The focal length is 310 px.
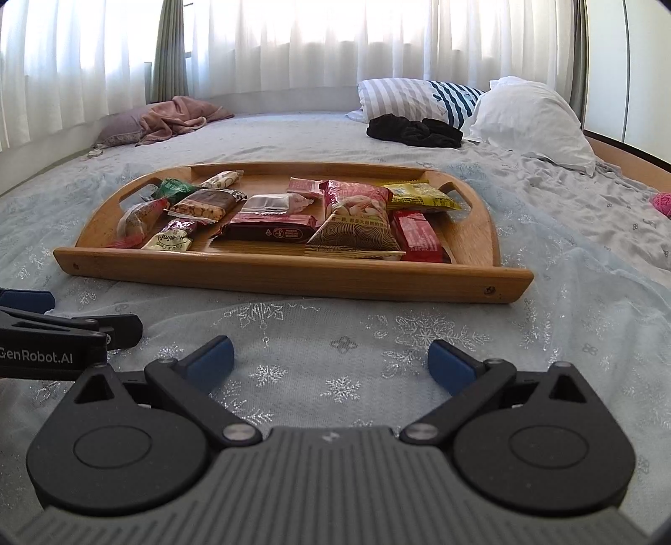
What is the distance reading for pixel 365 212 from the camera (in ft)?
0.680

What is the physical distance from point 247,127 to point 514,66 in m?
1.421

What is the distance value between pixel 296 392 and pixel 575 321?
177 millimetres

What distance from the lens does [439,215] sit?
28.3 cm

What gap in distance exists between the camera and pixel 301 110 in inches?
60.86

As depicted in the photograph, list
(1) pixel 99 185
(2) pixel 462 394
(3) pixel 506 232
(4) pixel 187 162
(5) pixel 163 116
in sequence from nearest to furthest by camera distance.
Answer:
(2) pixel 462 394
(3) pixel 506 232
(1) pixel 99 185
(4) pixel 187 162
(5) pixel 163 116

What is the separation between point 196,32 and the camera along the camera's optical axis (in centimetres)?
126.7

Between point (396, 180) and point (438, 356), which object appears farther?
point (396, 180)

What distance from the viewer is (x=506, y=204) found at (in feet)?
0.978

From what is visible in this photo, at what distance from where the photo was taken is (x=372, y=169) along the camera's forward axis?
1.270 feet

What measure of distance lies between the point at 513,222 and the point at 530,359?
181mm

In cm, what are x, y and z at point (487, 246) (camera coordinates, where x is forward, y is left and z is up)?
(19.9, -10.7, 1.4)

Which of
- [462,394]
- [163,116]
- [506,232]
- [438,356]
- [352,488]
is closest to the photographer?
[352,488]

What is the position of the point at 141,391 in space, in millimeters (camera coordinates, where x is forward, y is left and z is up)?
(75, 57, -37)

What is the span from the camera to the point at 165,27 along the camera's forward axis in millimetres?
1109

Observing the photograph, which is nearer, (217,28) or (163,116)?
(163,116)

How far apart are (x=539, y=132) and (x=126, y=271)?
3.399 feet

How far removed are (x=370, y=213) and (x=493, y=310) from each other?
0.104m

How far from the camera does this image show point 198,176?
1.312 feet

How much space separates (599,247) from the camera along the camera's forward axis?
258 mm

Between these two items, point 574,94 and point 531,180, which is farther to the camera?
point 574,94

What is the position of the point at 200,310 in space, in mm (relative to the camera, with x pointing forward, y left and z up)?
(177, 81, -26)

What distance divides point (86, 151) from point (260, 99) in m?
0.961
